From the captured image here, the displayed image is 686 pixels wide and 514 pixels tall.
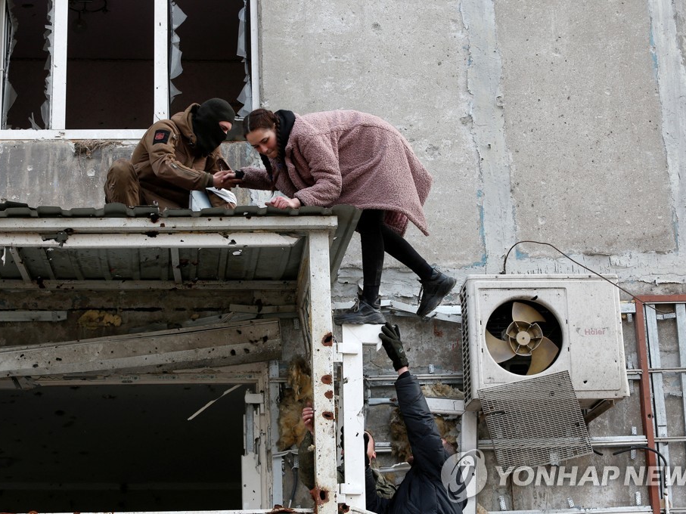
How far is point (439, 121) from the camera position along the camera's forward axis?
25.4 feet

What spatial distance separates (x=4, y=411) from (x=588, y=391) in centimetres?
631

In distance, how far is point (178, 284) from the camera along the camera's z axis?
23.0 ft

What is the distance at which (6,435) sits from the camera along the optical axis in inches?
432

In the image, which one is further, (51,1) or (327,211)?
(51,1)

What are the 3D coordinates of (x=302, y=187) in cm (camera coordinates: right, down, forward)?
(-26, -45, 618)

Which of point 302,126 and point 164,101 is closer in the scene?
point 302,126

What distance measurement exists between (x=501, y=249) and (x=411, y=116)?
4.29ft

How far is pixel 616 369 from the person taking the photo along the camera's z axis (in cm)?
678

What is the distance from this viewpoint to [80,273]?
268 inches

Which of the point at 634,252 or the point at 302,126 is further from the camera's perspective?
the point at 634,252

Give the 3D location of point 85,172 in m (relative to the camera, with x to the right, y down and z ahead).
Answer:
(-2.03, -0.66, 7.45)

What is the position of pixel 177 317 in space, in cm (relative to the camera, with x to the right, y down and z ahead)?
(-125, 45, 713)

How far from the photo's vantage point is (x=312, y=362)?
5.54 metres

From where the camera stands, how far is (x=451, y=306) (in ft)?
24.0

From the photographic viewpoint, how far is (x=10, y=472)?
40.6ft

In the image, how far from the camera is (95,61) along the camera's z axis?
1248 cm

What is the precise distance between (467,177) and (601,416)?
2.12 m

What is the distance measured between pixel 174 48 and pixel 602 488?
4897 millimetres

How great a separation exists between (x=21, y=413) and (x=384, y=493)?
16.8 feet

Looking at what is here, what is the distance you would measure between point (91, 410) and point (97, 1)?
4.31 m
